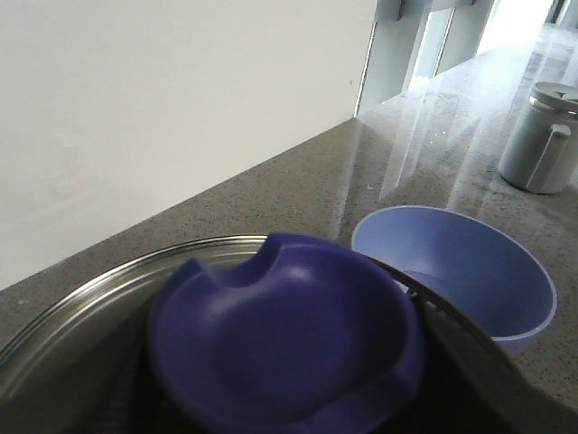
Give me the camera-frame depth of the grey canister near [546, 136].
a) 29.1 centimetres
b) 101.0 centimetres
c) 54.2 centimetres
c)
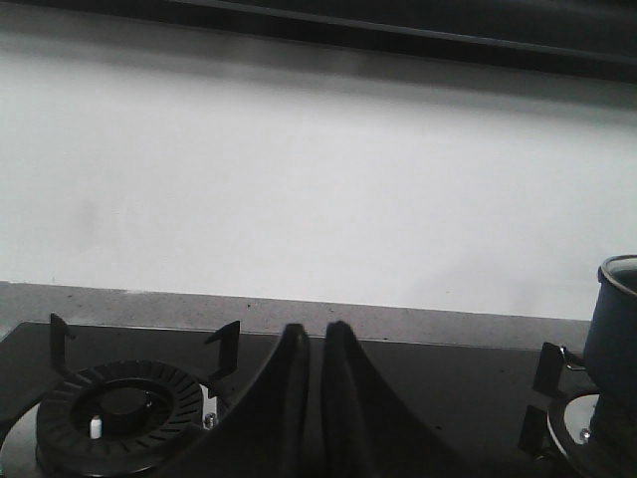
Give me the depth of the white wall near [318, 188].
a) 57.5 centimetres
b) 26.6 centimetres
a)
